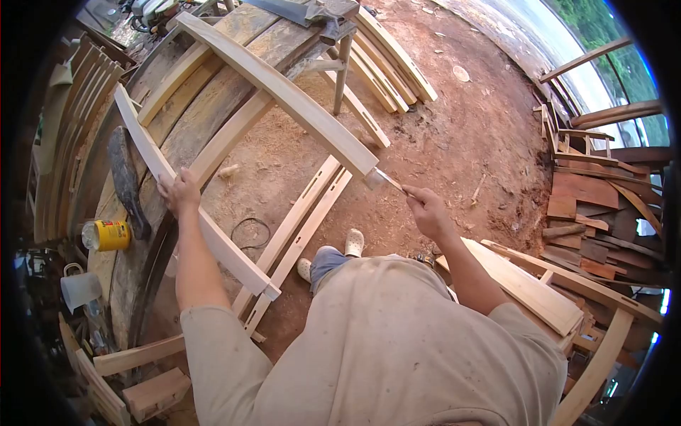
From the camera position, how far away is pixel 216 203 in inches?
49.07

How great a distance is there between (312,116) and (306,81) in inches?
45.00

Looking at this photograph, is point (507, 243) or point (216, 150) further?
point (507, 243)

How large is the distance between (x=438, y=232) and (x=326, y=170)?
946mm

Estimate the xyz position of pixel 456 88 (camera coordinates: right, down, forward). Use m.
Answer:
(0.902, -1.029, 1.391)

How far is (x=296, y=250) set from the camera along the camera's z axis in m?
1.253

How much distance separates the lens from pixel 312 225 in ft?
4.195

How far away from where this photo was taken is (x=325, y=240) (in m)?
1.335

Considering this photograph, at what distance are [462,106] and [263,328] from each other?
2195 mm

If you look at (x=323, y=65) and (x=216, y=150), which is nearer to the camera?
(x=216, y=150)

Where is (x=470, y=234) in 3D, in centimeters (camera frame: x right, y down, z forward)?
(90.7, 13.9, 140.3)

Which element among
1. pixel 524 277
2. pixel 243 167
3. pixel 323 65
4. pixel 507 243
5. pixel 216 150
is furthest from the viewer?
pixel 507 243

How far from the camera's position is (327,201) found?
1277 millimetres

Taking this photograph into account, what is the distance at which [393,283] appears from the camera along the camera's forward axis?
38.9 centimetres

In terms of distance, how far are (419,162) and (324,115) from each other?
3.623 ft

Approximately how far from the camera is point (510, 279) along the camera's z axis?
31.98 inches

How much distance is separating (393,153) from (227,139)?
112.3 cm

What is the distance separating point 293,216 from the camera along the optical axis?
124.3 centimetres

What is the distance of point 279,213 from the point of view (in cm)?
130.4

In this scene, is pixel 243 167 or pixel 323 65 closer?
pixel 323 65

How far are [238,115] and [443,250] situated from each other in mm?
571

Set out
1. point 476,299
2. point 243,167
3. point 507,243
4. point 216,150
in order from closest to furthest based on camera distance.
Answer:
1. point 476,299
2. point 216,150
3. point 243,167
4. point 507,243

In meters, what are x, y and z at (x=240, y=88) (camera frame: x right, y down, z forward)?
(-0.299, -0.356, 0.486)
